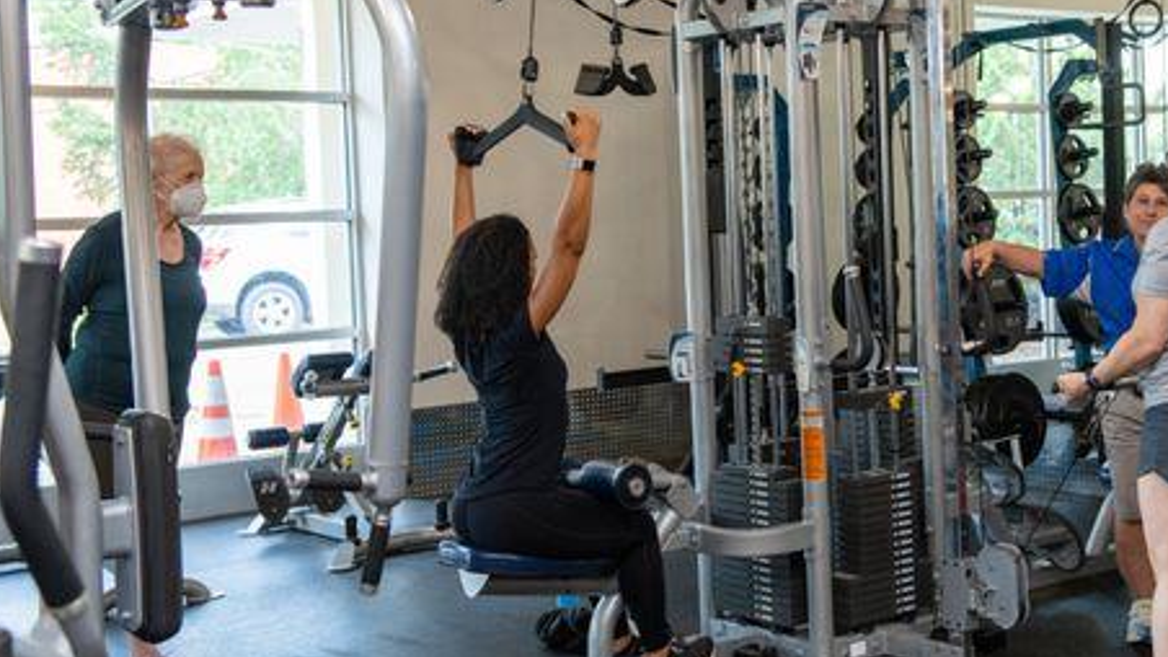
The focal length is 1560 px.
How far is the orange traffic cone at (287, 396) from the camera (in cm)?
758.2
